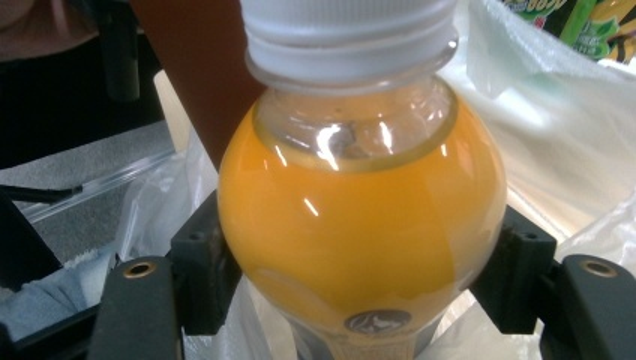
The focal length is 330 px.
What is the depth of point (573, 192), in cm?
23.9
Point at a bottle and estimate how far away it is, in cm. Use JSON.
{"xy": [363, 179], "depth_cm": 5.8}
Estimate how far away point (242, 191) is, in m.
0.066
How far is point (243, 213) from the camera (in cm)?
6.5
